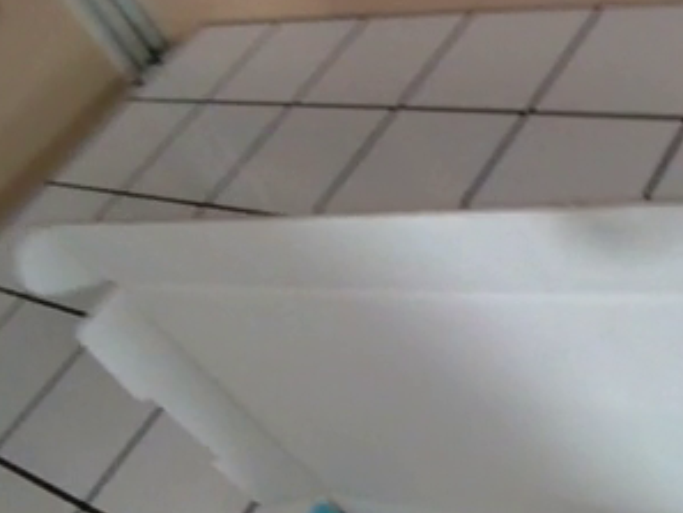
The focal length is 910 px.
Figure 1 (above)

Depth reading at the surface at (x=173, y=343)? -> 289 mm
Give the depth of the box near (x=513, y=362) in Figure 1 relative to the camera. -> 213 mm
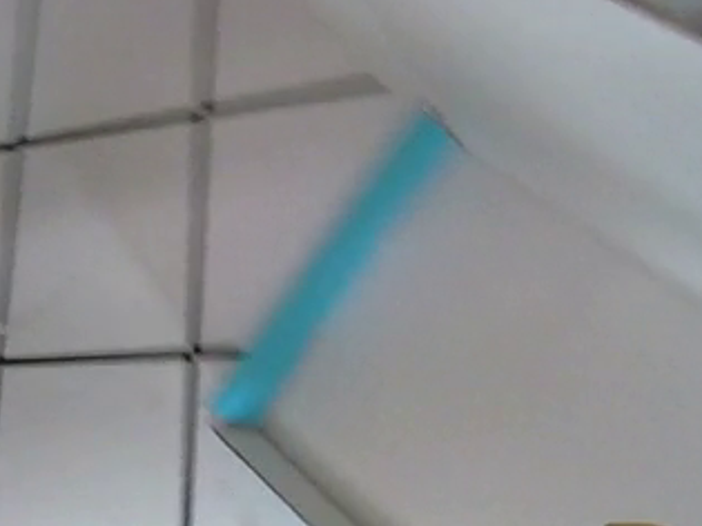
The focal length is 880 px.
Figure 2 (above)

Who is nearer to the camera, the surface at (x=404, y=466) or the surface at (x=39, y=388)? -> the surface at (x=404, y=466)
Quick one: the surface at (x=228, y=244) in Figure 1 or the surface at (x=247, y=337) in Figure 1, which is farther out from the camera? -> the surface at (x=247, y=337) in Figure 1
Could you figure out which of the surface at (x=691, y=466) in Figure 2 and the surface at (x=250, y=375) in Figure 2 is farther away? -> the surface at (x=250, y=375) in Figure 2
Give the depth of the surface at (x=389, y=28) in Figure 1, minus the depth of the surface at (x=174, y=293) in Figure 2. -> 316 mm
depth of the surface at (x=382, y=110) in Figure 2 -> 334 mm
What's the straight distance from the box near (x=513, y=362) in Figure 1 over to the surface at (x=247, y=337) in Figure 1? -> 84 mm
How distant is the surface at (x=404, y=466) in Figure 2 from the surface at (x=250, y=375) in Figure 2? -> 63 mm
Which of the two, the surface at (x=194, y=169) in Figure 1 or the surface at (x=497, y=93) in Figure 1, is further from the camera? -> the surface at (x=194, y=169) in Figure 1
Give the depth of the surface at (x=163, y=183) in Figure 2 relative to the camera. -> 366 mm
